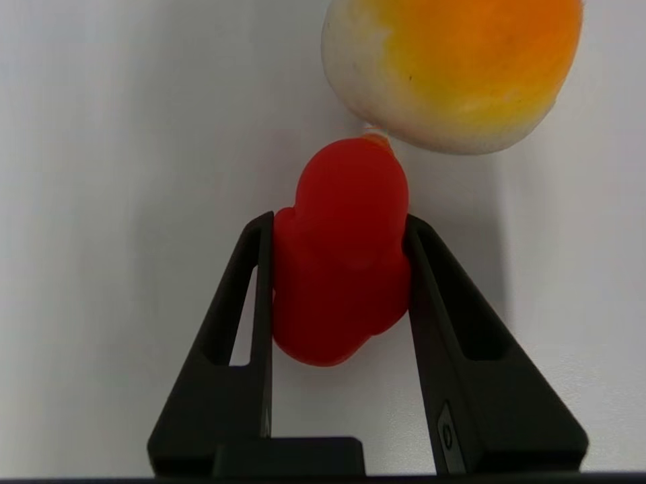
Query: The bun at pixel (x=453, y=70): less than 20 centimetres from camera?
A. No
B. Yes
Result: B
Query: Compare the depth of the point at (x=422, y=200) and the red duck at pixel (x=341, y=249); which is closer to the camera?
A. the red duck at pixel (x=341, y=249)
B. the point at (x=422, y=200)
Result: A
Query: which is nearer, the point at (x=386, y=119) or the point at (x=58, y=326)
A. the point at (x=386, y=119)
B. the point at (x=58, y=326)
Result: A
Query: Depth reading at the point at (x=298, y=70)?
A. 28.5 centimetres
B. 13.7 centimetres
Result: B
Query: closer one? the point at (x=136, y=121) / the point at (x=369, y=25)
A. the point at (x=369, y=25)
B. the point at (x=136, y=121)
Result: A
Query: Camera-to-point at (x=77, y=245) range?
A. 13.7 centimetres
B. 24.4 centimetres
C. 7.7 centimetres
Result: A
Query: how far is the red duck at pixel (x=341, y=249) from the bun at pixel (x=453, y=70) in real life
A. 7.3 centimetres
B. 11.3 centimetres
C. 3.0 centimetres
D. 4.7 centimetres
Result: D
Query: So how far is the point at (x=77, y=245) from the point at (x=422, y=200)?
A. 16.1 centimetres
B. 11.1 centimetres
Result: B
